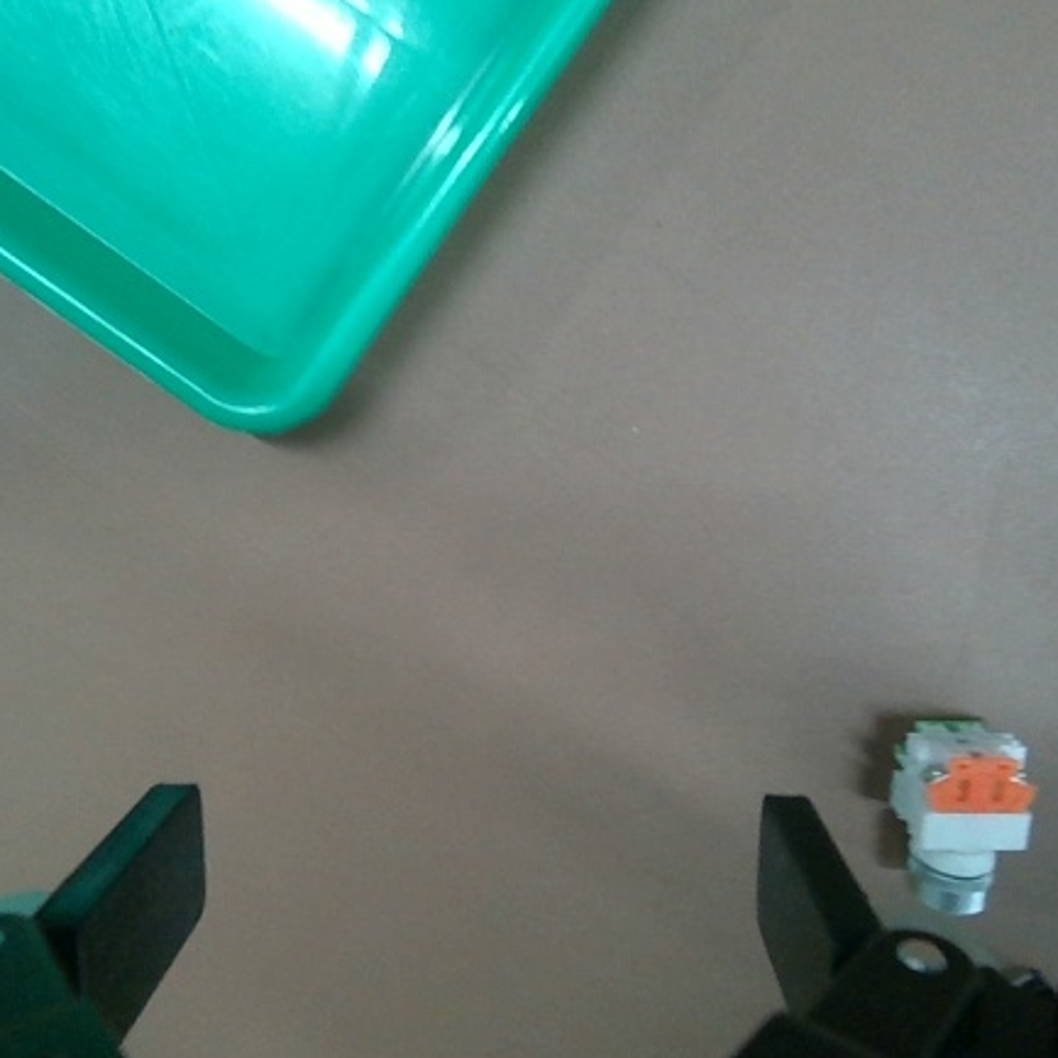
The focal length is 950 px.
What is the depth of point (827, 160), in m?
0.297
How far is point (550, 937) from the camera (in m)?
0.359
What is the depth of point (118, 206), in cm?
29.9
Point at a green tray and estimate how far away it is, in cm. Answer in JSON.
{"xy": [211, 116], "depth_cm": 29.3}
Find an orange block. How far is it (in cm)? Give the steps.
Pixel: (983, 785)
Opposite edges: (929, 784), (1032, 784)
Size in the image = 1032 − 929 = 103 px
Physical size ≈ 3.5 cm
Distance = focal length × physical size / size in the image = 950 × 3.5 / 103 = 32.3 cm
